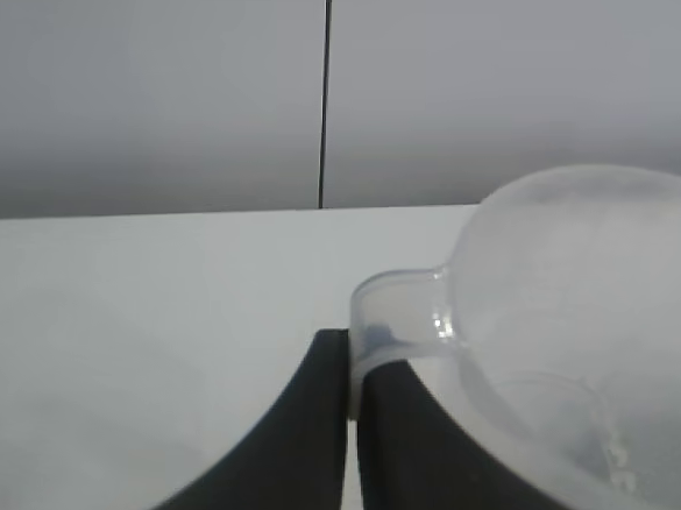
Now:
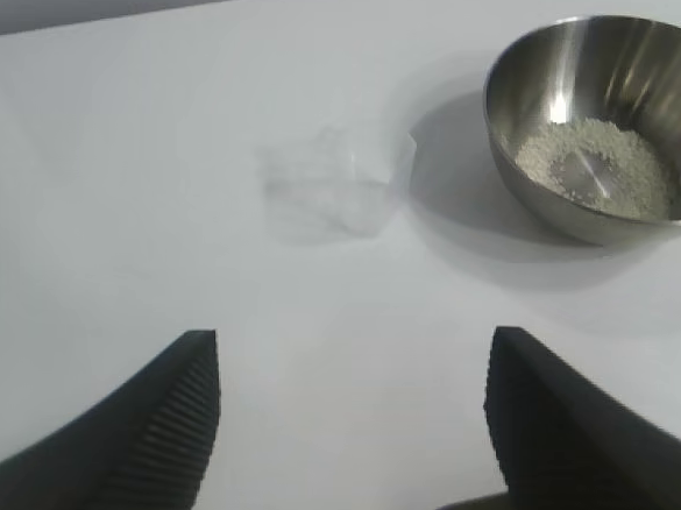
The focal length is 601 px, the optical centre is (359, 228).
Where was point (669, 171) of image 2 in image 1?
out of view
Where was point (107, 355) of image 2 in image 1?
out of view
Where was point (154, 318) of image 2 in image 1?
out of view
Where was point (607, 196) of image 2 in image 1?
out of view
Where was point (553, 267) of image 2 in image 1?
out of view
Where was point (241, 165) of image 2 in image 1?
out of view
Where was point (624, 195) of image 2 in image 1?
out of view
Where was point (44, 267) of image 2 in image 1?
out of view
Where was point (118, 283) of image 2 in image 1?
out of view
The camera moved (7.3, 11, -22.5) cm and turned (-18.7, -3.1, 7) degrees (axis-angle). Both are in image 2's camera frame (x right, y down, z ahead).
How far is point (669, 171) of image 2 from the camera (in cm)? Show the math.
Match in image 1: out of view, so can't triangulate
Estimated depth ≈ 46.9 cm
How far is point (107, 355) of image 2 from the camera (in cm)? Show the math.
Match in image 1: out of view, so can't triangulate
Estimated depth ≈ 42.4 cm
